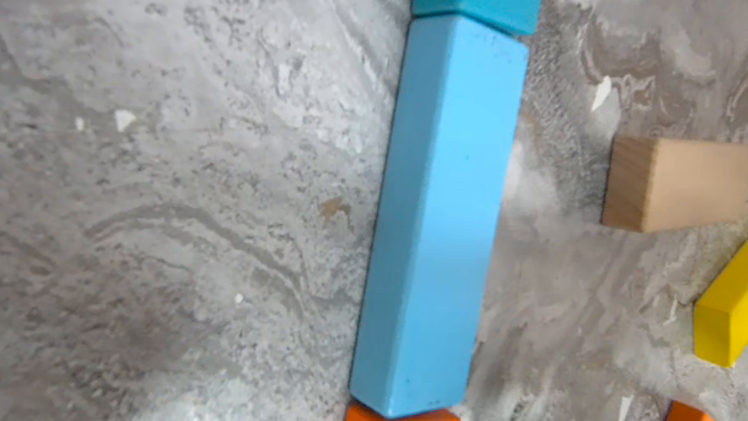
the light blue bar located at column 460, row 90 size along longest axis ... 85 mm
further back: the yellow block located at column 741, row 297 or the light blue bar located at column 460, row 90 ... The yellow block
